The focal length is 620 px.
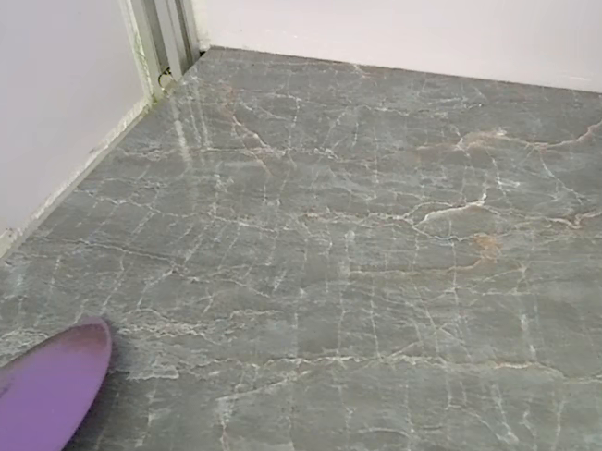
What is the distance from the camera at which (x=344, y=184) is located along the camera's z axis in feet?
1.11

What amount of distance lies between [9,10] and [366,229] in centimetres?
23.0

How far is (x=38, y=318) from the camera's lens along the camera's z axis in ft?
0.94

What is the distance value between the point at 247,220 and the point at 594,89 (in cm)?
25.5

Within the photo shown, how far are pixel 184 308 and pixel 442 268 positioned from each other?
4.63 inches

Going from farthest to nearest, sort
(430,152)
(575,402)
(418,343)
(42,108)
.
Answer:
(42,108) → (430,152) → (418,343) → (575,402)

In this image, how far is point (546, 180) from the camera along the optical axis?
326 mm

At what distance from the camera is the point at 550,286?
0.27 metres

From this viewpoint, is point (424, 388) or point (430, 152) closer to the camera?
point (424, 388)

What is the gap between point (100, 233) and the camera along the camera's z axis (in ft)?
1.07

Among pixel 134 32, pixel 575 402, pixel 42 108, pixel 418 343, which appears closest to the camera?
pixel 575 402

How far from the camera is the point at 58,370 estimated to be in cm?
23.5

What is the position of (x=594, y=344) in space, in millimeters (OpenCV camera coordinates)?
(122, 46, 242)

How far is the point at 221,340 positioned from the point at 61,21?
0.24 m

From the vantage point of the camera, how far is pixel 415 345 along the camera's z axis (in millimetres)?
253

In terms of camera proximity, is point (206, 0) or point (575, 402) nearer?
point (575, 402)

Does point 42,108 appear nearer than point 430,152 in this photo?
No

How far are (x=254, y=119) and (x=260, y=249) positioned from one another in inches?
4.50

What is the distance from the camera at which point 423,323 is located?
261 millimetres

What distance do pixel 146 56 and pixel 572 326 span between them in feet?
1.17

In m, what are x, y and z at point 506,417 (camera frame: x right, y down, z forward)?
(0.078, 0.068, 0.223)

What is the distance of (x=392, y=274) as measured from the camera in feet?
0.94

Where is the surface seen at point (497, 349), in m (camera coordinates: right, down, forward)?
(0.082, 0.048, 0.246)
